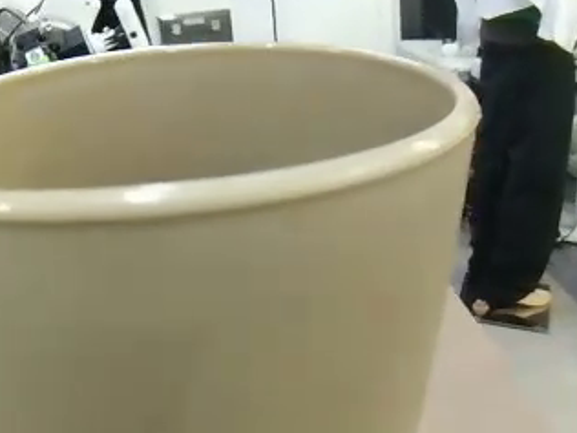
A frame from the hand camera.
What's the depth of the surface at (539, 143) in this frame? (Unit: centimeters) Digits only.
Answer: 195
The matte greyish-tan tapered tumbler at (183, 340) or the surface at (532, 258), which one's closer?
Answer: matte greyish-tan tapered tumbler at (183, 340)
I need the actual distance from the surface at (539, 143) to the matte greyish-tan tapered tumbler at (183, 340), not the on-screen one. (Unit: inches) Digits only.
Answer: 81
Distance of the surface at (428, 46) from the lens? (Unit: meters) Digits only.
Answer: 3.06
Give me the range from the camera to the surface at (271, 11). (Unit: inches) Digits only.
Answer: 148
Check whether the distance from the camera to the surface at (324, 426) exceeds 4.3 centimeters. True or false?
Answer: True.
